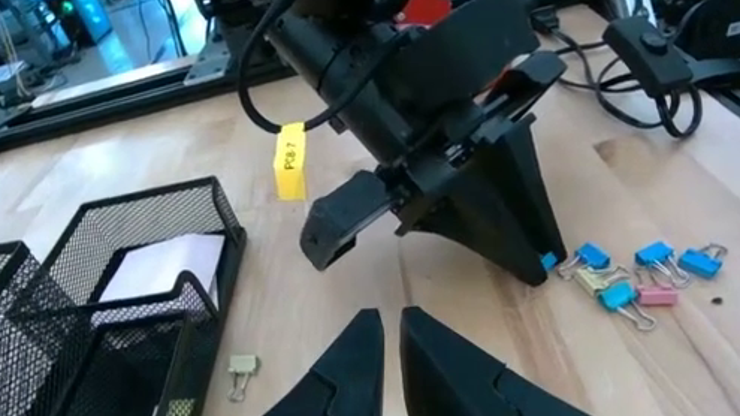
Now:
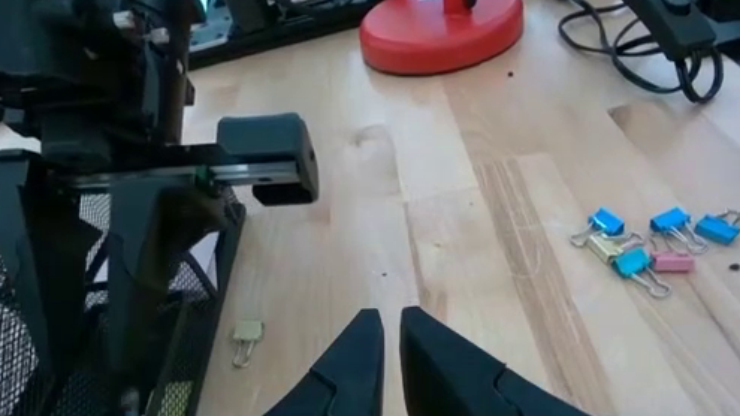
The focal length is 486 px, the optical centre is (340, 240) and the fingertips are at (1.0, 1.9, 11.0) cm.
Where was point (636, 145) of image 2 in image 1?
[620, 180]
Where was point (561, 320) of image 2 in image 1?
[550, 354]
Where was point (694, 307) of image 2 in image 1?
[678, 340]
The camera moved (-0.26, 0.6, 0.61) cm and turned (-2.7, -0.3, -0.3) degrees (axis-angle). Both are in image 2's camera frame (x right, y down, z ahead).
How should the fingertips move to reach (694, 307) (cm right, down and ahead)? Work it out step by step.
Match in image 1: (678, 340)
Lens distortion: small
With the camera's turn undone = (678, 340) rotated by (2.7, 0.3, 0.3) degrees = (678, 318)
Shift in x = 678 - 694 = -16 px
Pixels from centre = 678 - 340 = 338 px
Depth = (focal length * move right - pixels from centre * move ahead) / shift = (486 * (-0.26) - 338 * 0.61) / (-16) = (-126.36 - 206.18) / (-16) = -332.54 / (-16) = 20.8 cm
Right of the camera: about 15.3 cm
Down from the camera: about 2.9 cm
Offset = (right, down, depth) - fingertips = (15.3, 2.9, 20.8) - (1.0, 1.9, 11.0) = (14.3, 1.0, 9.8) cm
Is that point where the fingertips would close? no
